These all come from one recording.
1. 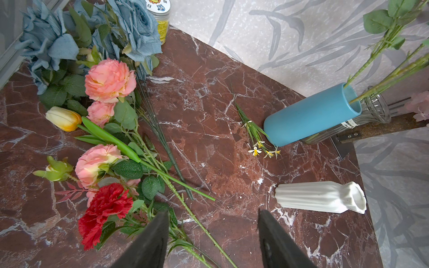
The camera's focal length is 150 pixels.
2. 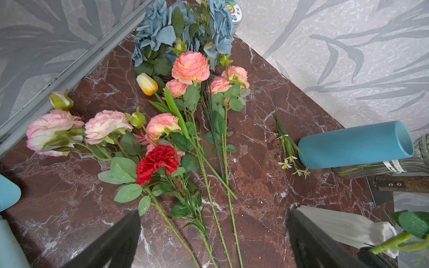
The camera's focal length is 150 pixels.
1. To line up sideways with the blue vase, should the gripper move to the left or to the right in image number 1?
right
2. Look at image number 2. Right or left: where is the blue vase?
right
